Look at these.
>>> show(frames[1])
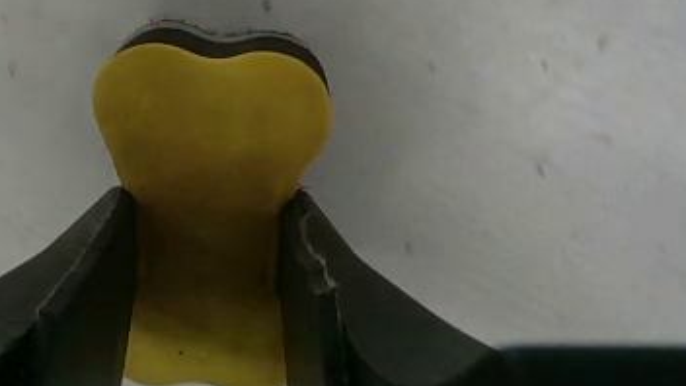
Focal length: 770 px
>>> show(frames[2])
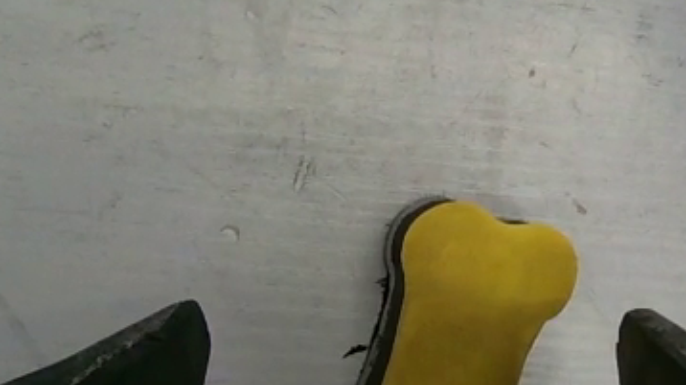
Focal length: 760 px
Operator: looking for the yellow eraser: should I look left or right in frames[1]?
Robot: left
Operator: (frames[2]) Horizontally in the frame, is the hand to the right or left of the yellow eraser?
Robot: left
